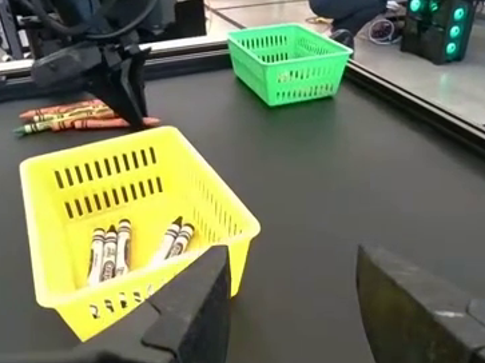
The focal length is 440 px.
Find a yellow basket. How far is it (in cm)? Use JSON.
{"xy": [138, 178], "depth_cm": 34.2}
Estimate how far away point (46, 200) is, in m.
0.300
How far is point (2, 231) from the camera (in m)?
0.332
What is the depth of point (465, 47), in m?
3.246
